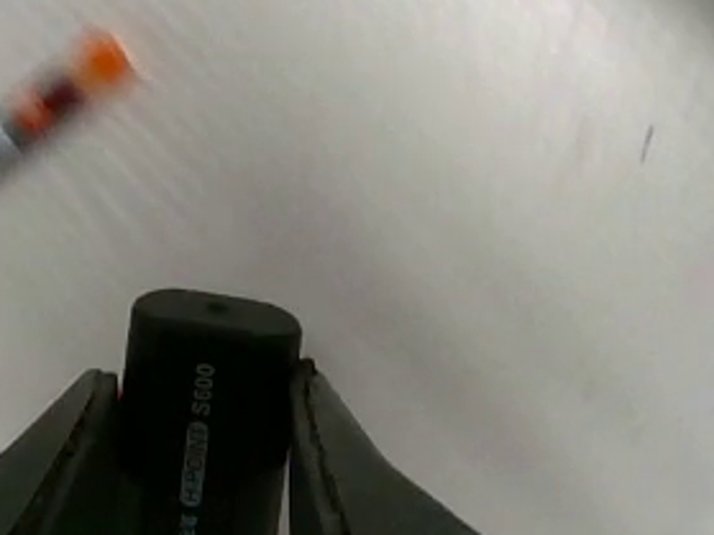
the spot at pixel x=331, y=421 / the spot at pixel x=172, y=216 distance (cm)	10.2
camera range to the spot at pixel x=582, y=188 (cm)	20.4
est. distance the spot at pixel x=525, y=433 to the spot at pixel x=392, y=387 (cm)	2.9
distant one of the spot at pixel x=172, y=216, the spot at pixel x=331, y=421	spot at pixel x=172, y=216
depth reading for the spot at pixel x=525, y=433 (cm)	21.5
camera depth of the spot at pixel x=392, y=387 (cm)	21.5
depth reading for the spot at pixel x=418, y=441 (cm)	21.7
